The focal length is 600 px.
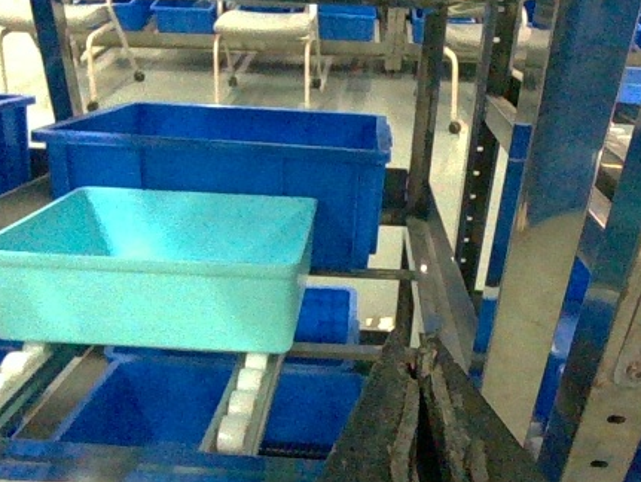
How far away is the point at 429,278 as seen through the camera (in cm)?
80.7

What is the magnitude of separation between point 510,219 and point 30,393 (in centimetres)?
49.8

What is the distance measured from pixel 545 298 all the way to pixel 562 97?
119 mm

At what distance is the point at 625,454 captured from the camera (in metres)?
0.433

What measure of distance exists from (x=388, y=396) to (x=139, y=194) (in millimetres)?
771

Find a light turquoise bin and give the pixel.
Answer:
(147, 262)

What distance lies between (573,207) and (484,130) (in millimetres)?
713

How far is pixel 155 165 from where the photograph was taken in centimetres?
81.8

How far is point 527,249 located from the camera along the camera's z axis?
0.318 meters

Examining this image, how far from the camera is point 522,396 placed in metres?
0.370

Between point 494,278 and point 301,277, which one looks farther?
point 301,277

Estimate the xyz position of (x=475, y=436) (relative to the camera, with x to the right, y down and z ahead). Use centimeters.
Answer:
(1.9, 2.4, 7.4)

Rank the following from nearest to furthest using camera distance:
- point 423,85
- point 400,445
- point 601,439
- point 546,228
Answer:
point 400,445 → point 546,228 → point 601,439 → point 423,85

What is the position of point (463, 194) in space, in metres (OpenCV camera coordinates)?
(0.259, -0.085, 1.065)

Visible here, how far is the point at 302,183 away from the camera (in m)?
0.806

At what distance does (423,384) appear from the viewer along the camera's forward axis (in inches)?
3.38

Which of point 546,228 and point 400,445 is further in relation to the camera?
point 546,228

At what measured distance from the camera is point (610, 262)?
0.372m
